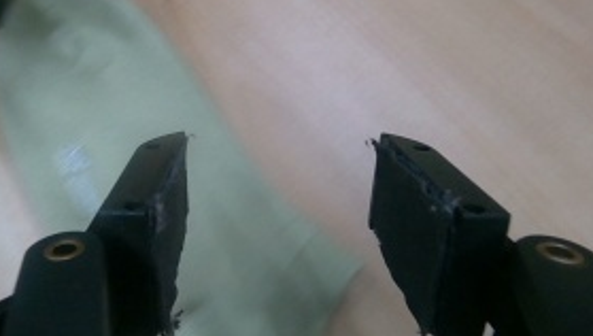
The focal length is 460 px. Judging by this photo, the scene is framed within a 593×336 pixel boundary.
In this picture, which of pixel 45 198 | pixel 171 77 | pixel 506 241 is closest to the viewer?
pixel 506 241

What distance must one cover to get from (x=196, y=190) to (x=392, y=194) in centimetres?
9.2

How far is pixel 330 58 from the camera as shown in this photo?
198 mm

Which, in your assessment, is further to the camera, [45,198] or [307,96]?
[307,96]

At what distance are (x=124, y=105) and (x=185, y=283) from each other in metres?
0.08

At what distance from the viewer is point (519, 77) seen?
7.91 inches

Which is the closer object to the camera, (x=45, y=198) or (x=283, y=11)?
(x=45, y=198)

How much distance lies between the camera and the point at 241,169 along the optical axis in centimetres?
17.4

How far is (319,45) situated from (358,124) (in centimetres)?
4.0

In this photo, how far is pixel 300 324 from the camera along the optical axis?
14.8 cm

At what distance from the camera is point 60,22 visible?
0.19 m

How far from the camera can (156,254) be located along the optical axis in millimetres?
74

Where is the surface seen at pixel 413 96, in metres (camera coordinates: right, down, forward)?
(0.046, -0.029, 0.193)

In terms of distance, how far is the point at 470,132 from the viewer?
0.619 feet

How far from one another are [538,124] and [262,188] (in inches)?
4.38

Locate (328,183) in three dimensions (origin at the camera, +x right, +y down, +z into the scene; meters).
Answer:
(0.011, 0.006, 0.176)

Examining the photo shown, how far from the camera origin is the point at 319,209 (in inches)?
6.75

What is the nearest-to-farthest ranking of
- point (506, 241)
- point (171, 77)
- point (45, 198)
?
1. point (506, 241)
2. point (45, 198)
3. point (171, 77)

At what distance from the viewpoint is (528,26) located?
212mm

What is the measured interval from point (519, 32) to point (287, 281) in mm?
148

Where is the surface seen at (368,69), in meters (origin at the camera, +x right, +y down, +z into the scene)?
(0.029, -0.041, 0.197)

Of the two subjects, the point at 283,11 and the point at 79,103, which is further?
the point at 283,11
